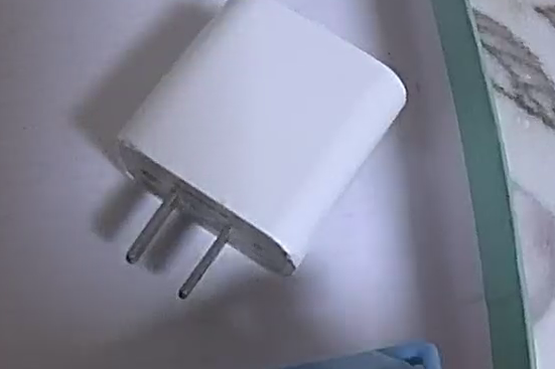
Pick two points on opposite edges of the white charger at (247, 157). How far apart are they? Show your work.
Real span ≈ 4.0 cm
Opposite edges: (150, 92), (329, 211)
Span in pixels = √((329 - 150)² + (211 - 92)²) = 215 px
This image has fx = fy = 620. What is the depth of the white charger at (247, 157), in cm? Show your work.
Depth = focal length × real span / span in pixels = 620 × 4.0 / 215 = 11.5 cm
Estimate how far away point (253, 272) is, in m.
0.133
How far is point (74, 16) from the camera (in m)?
0.143
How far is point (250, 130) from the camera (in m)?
0.109
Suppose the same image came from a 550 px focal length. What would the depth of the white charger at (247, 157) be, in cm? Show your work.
Depth = focal length × real span / span in pixels = 550 × 4.0 / 215 = 10.2 cm
